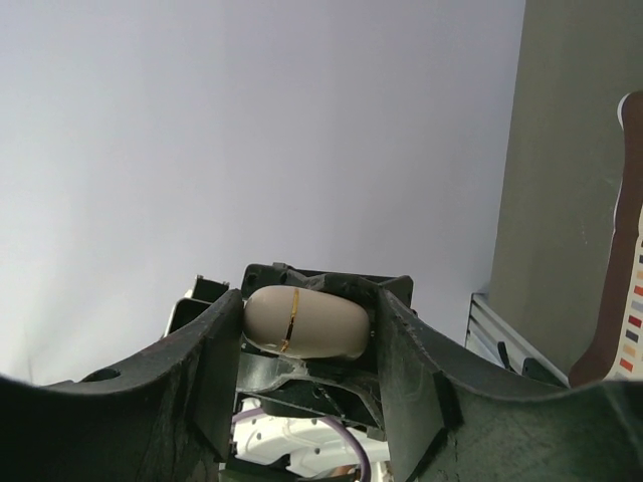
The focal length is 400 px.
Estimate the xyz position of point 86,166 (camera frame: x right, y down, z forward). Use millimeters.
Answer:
(-399, -133, 664)

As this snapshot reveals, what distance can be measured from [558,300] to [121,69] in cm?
72.1

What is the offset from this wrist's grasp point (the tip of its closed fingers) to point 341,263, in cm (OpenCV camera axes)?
(3.9, 1.4, 54.8)

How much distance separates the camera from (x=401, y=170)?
0.661 meters

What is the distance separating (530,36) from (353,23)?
0.260m

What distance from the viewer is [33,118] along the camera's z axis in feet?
2.124

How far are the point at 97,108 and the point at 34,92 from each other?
0.343 feet

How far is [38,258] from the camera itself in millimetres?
701

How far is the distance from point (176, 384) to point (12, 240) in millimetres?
820

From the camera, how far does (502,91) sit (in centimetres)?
62.5

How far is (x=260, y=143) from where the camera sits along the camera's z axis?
65.5 cm

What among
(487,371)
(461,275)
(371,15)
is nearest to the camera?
(487,371)

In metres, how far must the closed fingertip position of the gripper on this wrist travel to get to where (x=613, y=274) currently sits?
0.368

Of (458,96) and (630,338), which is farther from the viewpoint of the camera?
(458,96)

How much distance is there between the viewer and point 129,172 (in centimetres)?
66.5

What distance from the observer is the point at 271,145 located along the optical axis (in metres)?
0.655

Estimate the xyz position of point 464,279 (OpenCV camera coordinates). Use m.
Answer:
(0.255, 0.063, 0.699)

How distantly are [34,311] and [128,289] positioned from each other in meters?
0.187

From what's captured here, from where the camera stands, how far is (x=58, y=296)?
716 mm

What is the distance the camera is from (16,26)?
2.022 ft

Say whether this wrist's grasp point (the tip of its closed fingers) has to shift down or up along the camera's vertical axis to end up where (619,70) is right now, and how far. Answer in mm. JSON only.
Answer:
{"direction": "up", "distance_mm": 190}

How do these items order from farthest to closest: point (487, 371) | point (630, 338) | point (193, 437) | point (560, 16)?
point (560, 16) > point (630, 338) > point (487, 371) > point (193, 437)

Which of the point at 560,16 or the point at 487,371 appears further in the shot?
the point at 560,16

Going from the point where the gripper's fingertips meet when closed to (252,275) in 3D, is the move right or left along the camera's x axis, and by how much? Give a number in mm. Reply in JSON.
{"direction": "left", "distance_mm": 38}

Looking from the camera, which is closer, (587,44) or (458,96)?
(587,44)

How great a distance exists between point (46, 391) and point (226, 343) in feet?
0.198

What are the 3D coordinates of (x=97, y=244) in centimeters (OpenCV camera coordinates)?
(-39.7, 0.0, 69.4)
